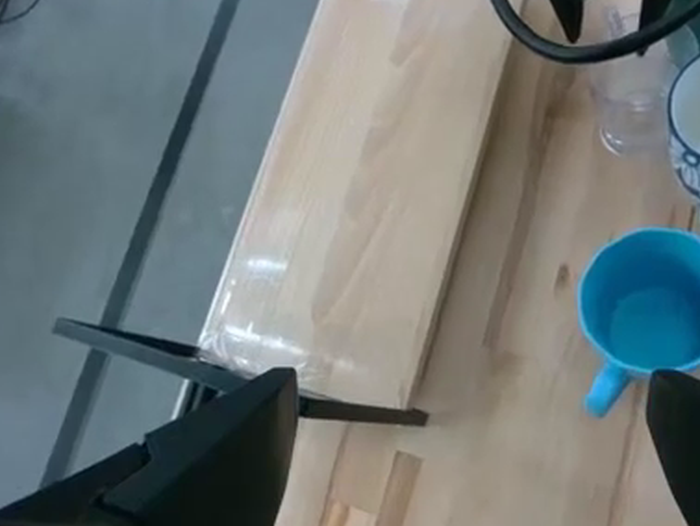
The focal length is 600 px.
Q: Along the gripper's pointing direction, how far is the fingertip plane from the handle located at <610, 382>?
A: 215 mm
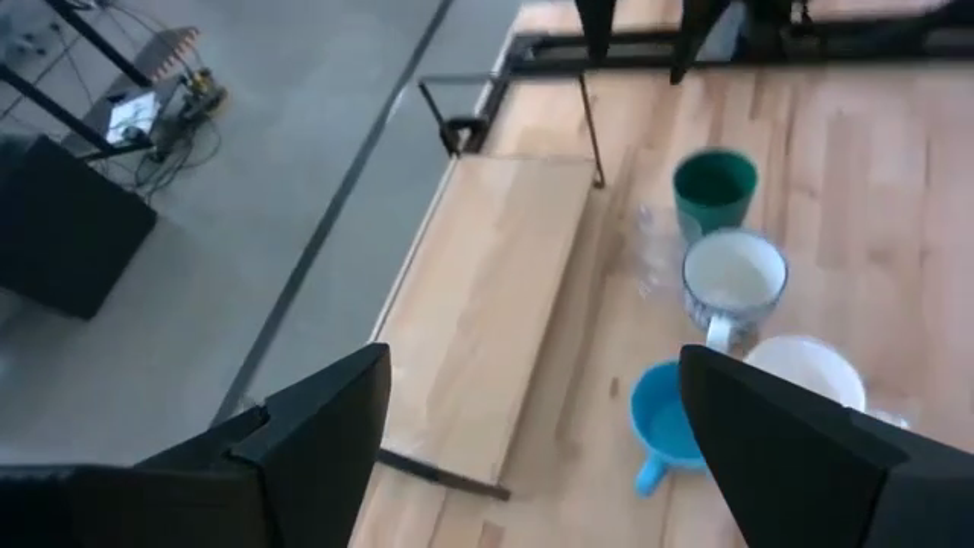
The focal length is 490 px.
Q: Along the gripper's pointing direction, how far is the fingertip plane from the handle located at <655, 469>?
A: 220 mm
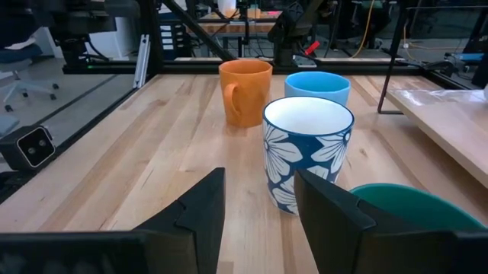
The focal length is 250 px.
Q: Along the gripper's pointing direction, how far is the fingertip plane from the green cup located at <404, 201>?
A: 34 mm
